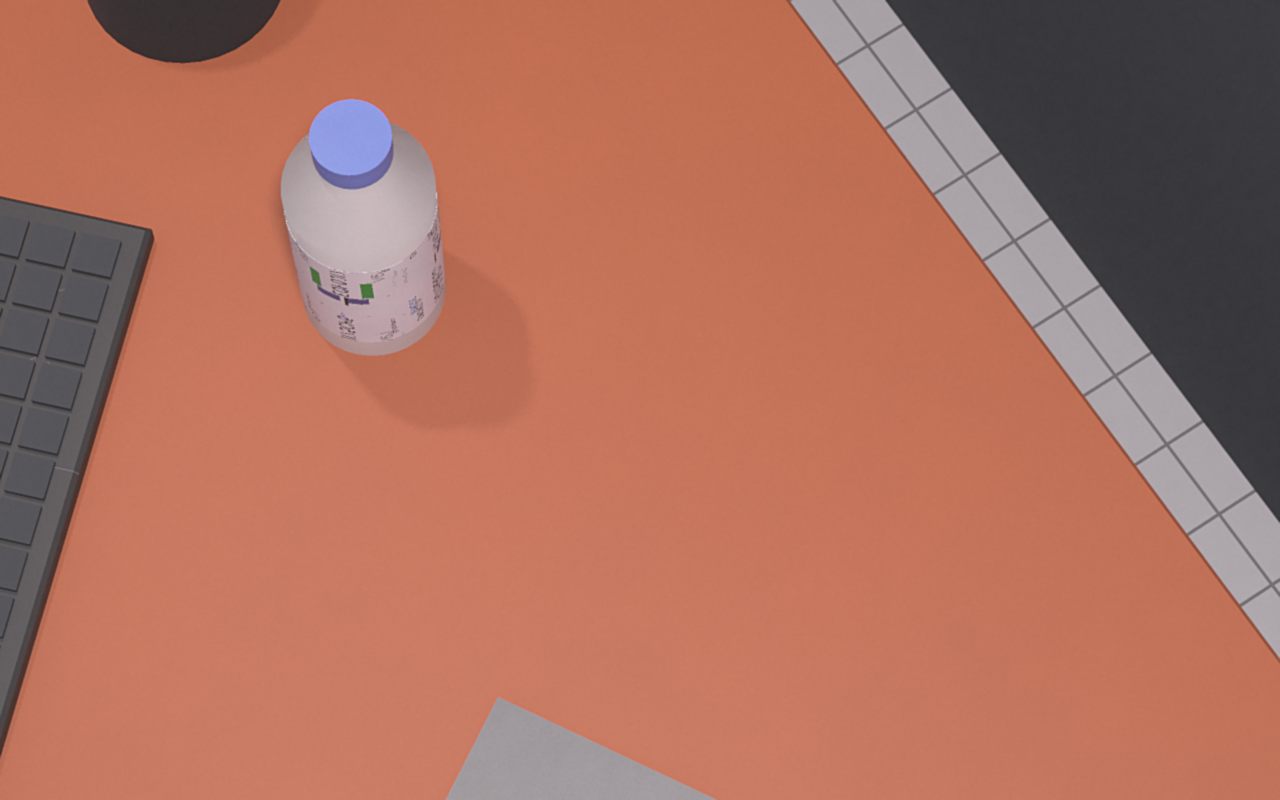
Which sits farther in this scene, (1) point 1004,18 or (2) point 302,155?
(1) point 1004,18

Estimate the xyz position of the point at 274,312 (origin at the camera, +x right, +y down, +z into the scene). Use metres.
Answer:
(-0.146, -0.035, 1.418)

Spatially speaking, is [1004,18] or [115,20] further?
[1004,18]

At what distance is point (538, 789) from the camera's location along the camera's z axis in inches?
53.11

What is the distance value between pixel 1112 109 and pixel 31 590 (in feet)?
2.548

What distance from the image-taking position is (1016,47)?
1.996m

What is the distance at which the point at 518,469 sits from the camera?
1397 millimetres

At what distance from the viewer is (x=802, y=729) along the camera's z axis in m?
1.363

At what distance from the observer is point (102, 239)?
55.49 inches

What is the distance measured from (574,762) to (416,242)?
20.8 cm

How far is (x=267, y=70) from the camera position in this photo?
4.771 ft

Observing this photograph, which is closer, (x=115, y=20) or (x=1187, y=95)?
(x=115, y=20)

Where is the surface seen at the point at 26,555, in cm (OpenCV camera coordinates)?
(-23.6, 6.0, 136.5)

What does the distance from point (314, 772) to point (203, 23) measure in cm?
30.6

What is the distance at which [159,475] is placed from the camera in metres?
1.394

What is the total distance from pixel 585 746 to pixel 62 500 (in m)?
0.225

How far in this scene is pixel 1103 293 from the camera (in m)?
2.087
